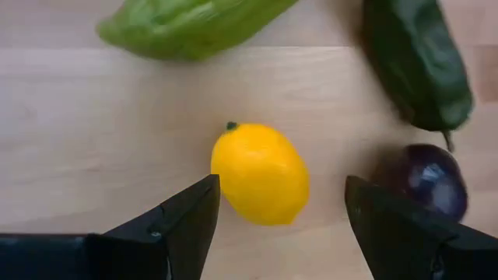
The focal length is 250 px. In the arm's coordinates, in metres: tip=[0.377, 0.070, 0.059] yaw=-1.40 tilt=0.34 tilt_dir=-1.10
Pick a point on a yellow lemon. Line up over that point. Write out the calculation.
Yellow lemon: at (261, 173)
Where the gripper would land: (257, 169)
Error right in the picture ≈ 0.002 m
Error up in the picture ≈ -0.002 m
Picture right, in the arm's axes = (cos(yaw), sin(yaw)) = (cos(-1.40), sin(-1.40)) = (0.170, -0.985)
Picture up, in the arm's axes = (-sin(yaw), cos(yaw)) = (0.985, 0.170)
Move = error right * picture right + error up * picture up = 0.002 * (0.170, -0.985) + (-0.002) * (0.985, 0.170) = (-0.002, -0.002) m
New position = tip + move = (0.377, 0.070) + (-0.002, -0.002) = (0.375, 0.068) m
Length of the move = sqrt((-0.002)^2 + (-0.002)^2) = 0.003 m
Lined up before moving (within 0.02 m)? 0.003 < 0.02, so yes
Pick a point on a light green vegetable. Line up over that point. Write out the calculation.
Light green vegetable: at (191, 24)
Where the gripper would land: (257, 169)
Error right in the picture ≈ -0.029 m
Error up in the picture ≈ 0.067 m
Picture right, in the arm's axes = (cos(yaw), sin(yaw)) = (cos(-1.40), sin(-1.40)) = (0.170, -0.985)
Picture up, in the arm's axes = (-sin(yaw), cos(yaw)) = (0.985, 0.170)
Move = error right * picture right + error up * picture up = -0.029 * (0.170, -0.985) + 0.067 * (0.985, 0.170) = (0.061, 0.040) m
New position = tip + move = (0.377, 0.070) + (0.061, 0.040) = (0.438, 0.110) m
Length of the move = sqrt(0.061^2 + 0.040^2) = 0.073 m
Lined up before moving (within 0.02 m)? 0.073 >= 0.02, so no
